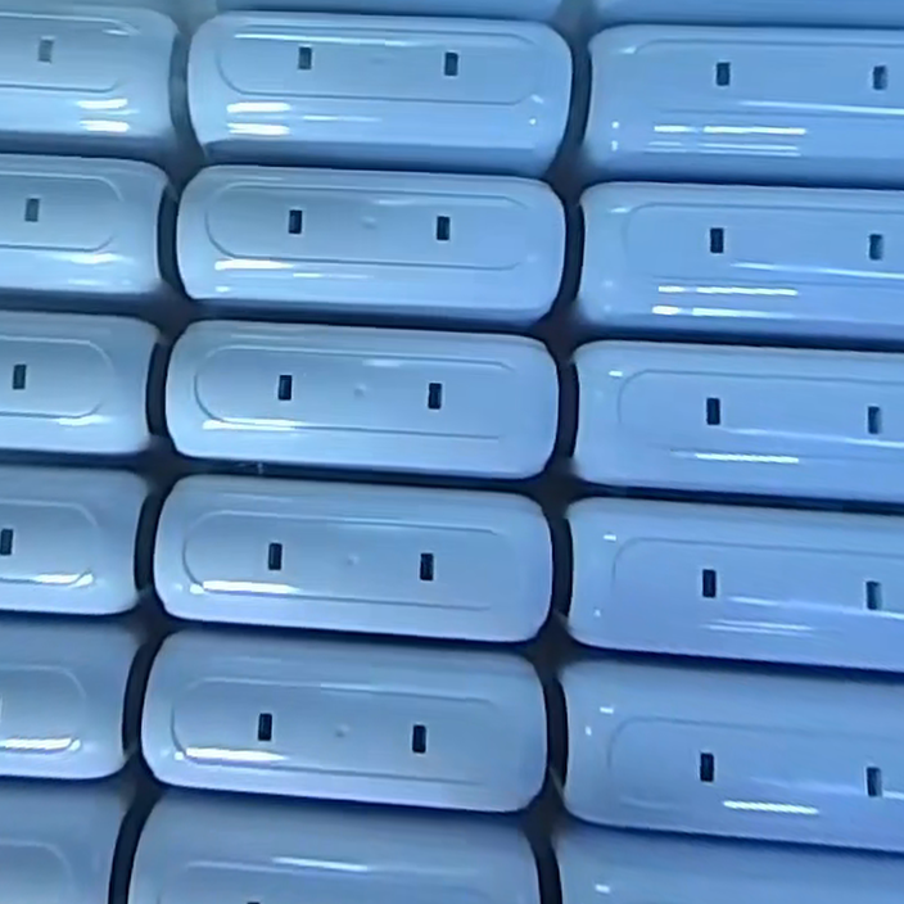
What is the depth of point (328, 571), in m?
0.171
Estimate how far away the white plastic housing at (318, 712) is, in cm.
17.7
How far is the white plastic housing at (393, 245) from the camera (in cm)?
18.5
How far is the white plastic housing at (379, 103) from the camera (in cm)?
18.8
